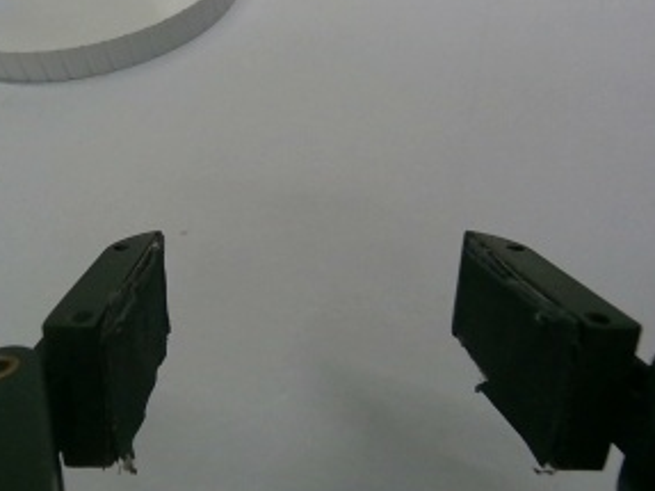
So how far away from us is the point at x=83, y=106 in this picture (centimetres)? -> 20 cm.
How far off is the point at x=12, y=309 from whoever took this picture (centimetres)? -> 15 cm.
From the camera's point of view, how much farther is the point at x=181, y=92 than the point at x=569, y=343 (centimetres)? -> 14 cm.
